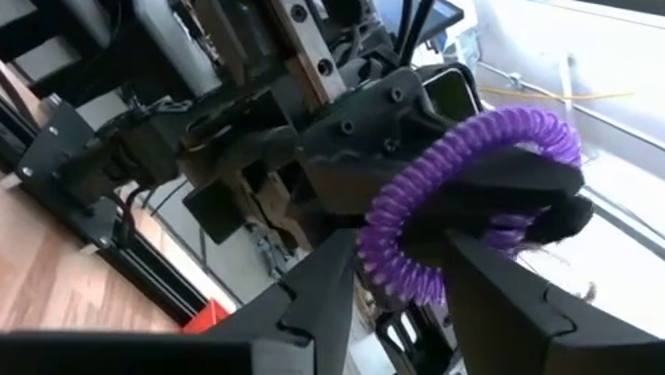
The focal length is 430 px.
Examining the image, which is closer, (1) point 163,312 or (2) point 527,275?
(2) point 527,275

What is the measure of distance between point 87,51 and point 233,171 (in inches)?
28.58

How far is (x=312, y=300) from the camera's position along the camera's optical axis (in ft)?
0.23

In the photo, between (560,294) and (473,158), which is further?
(473,158)

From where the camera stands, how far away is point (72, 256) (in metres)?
0.48

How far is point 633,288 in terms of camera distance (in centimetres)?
320.4

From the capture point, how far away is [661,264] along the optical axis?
10.256 ft

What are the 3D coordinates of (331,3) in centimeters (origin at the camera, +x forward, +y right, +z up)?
(16.7, 0.0, 7.2)

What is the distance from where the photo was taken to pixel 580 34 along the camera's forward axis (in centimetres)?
300.6

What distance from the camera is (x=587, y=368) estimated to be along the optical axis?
4.8 cm

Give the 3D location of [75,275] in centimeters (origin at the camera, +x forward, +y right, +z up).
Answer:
(47.2, -26.9, -9.2)

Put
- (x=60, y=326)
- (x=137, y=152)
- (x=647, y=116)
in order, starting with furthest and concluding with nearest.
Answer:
(x=647, y=116) > (x=137, y=152) > (x=60, y=326)

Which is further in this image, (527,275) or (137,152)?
(137,152)

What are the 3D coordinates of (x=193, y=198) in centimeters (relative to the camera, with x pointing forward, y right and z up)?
(25.8, -8.0, -0.6)

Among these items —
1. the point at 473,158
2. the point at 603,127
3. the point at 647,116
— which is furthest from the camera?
the point at 603,127

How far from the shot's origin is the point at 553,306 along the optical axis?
0.07m

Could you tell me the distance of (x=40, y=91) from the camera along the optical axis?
84.4 centimetres

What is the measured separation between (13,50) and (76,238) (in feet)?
2.91

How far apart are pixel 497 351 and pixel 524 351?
10 millimetres

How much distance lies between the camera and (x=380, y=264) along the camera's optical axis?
0.11 meters

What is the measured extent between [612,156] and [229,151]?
3787mm

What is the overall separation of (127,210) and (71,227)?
5.8 centimetres

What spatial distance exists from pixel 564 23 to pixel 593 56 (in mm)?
336
